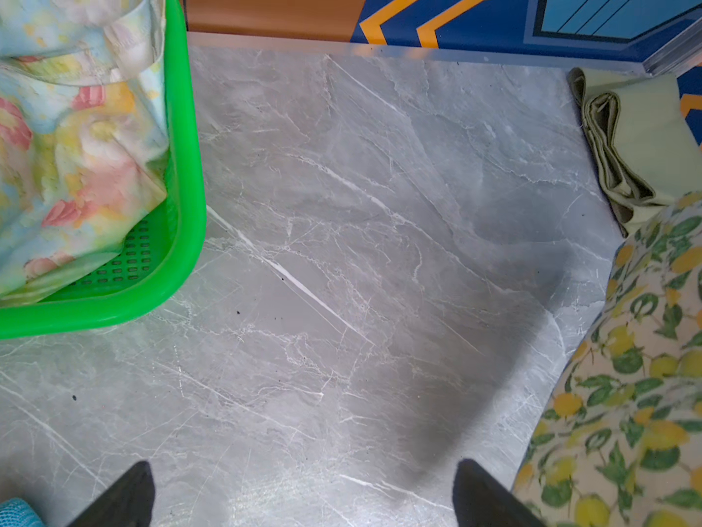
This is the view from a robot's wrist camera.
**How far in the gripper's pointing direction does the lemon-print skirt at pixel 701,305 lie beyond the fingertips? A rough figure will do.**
9 cm.

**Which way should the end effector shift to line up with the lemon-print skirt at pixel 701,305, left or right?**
Right.

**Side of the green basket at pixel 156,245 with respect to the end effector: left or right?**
Left.

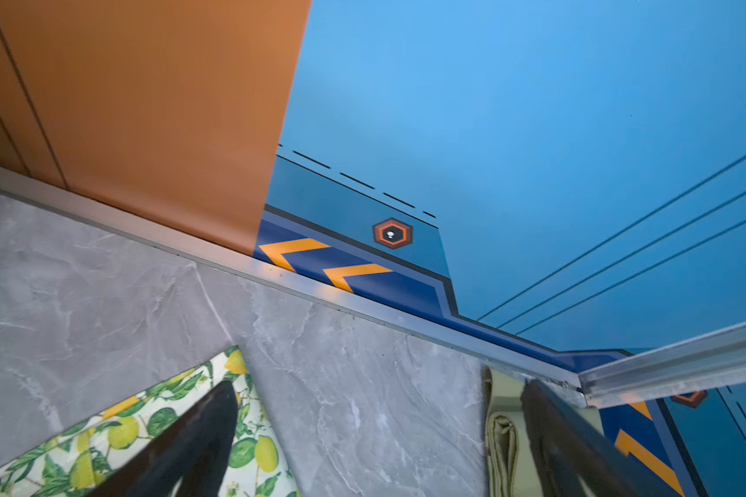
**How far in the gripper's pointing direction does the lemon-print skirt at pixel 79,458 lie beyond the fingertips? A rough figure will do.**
6 cm.

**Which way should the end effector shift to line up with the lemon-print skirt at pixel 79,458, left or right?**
Left.

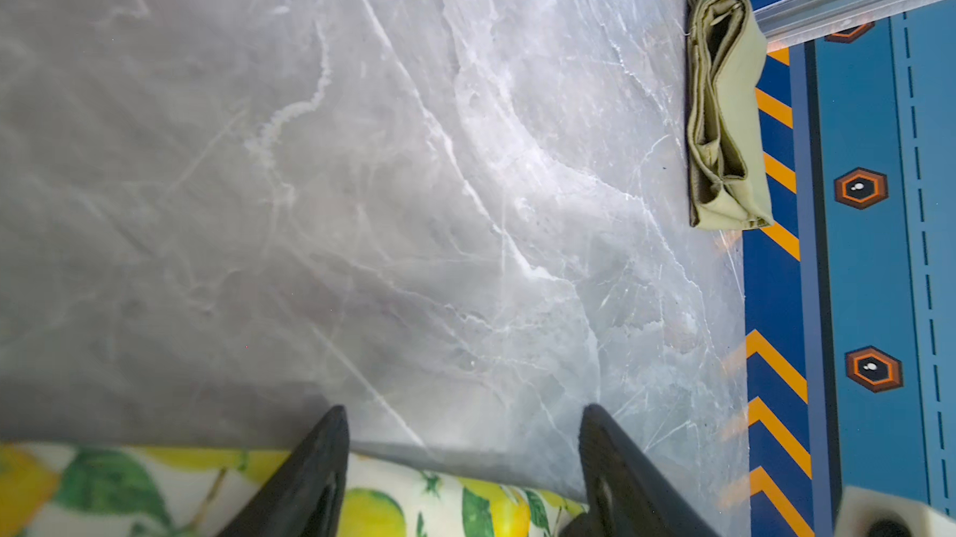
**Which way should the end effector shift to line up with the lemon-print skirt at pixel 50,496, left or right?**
Left.

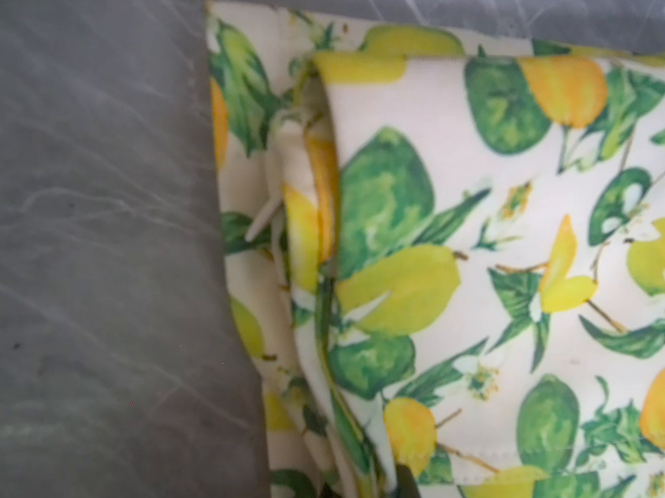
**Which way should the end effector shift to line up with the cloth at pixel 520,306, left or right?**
Right.

